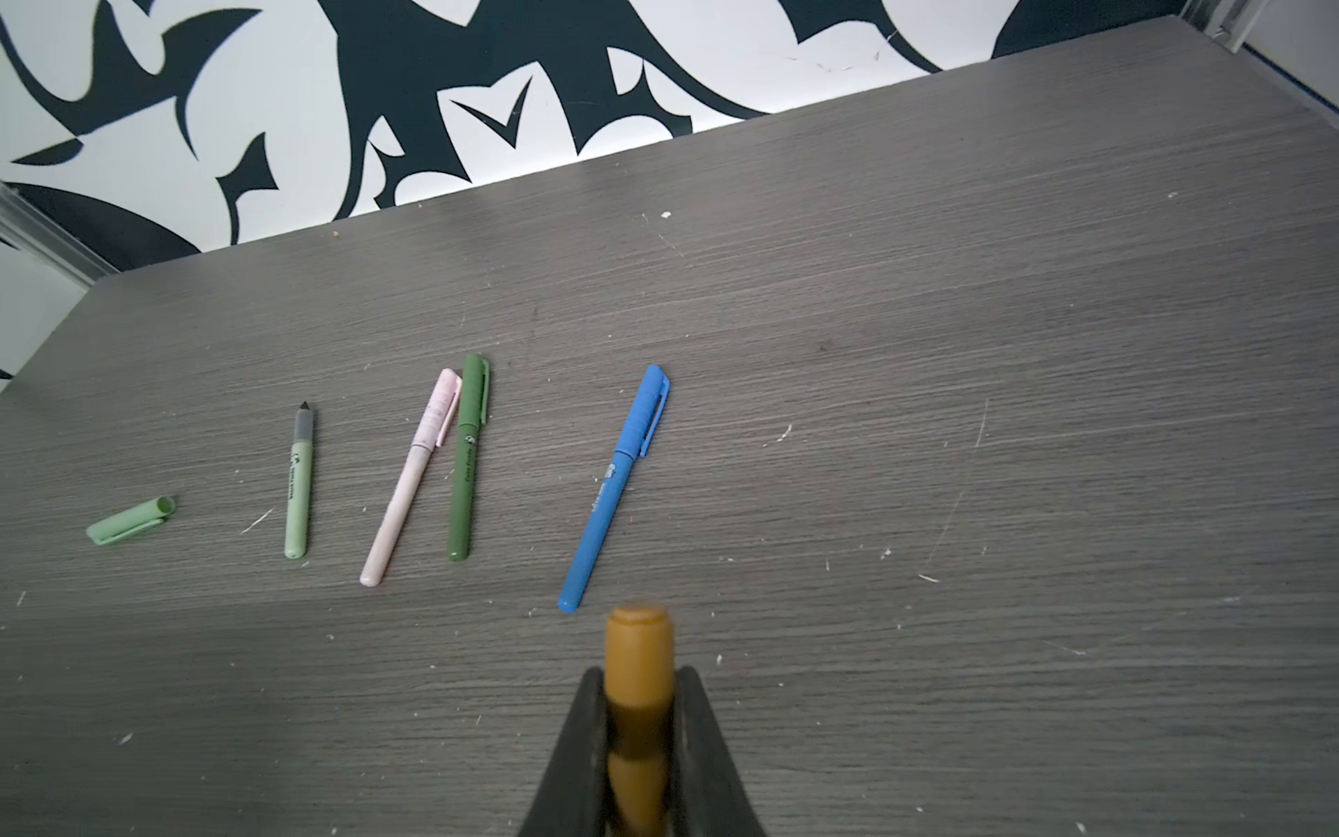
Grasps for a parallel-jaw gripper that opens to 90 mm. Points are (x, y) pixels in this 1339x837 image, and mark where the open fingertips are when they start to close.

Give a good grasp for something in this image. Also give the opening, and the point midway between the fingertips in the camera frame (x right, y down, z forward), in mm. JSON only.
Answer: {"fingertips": [[286, 483], [327, 463]], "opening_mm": 31, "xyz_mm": [-228, 32, 323]}

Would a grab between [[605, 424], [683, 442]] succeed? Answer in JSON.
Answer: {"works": true}

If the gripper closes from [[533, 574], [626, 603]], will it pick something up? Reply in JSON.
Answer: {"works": false, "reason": "off_balance"}

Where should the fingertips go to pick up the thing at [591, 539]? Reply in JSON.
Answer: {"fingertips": [[596, 474], [647, 488]]}

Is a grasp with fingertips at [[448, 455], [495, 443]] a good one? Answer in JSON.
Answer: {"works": true}

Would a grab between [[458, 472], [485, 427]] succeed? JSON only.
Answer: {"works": false, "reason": "too_narrow"}

